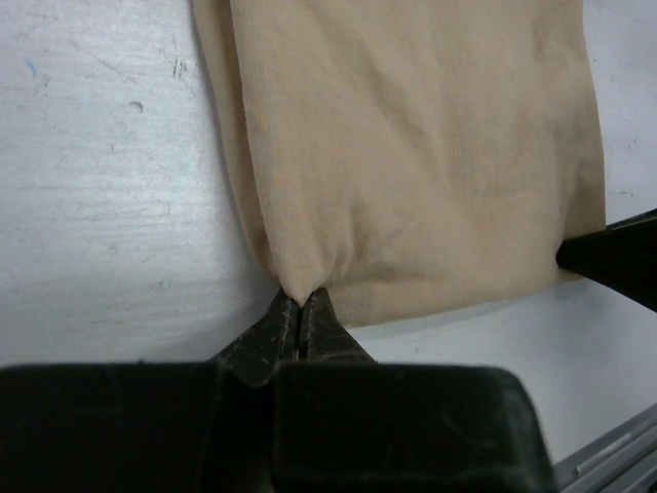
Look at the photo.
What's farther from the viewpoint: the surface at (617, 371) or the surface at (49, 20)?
the surface at (617, 371)
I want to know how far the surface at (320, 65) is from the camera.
153 millimetres
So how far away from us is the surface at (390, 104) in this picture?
171 millimetres
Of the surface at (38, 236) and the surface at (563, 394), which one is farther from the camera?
the surface at (563, 394)
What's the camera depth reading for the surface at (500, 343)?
211 millimetres
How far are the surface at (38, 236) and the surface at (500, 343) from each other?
208 millimetres
